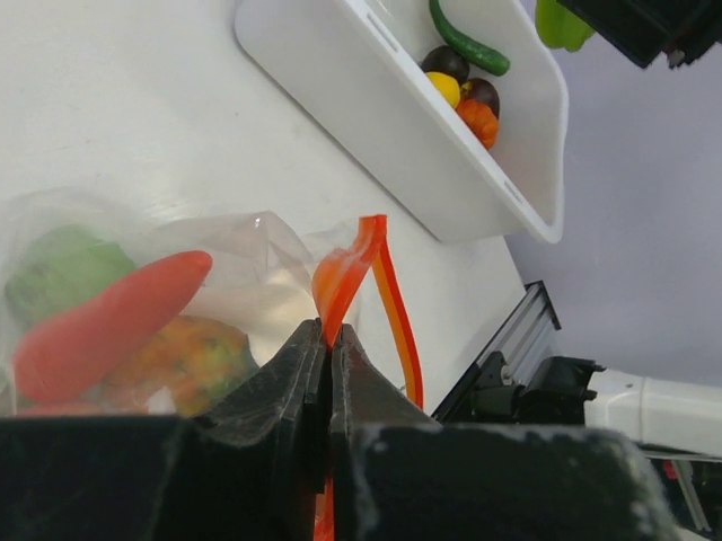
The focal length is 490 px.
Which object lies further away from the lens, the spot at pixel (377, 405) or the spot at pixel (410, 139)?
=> the spot at pixel (410, 139)
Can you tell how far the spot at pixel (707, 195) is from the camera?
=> 68.3 centimeters
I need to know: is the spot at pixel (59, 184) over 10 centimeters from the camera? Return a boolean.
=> true
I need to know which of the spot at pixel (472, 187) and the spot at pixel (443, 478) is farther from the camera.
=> the spot at pixel (472, 187)
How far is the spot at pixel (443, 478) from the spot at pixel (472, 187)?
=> 50.7 centimeters
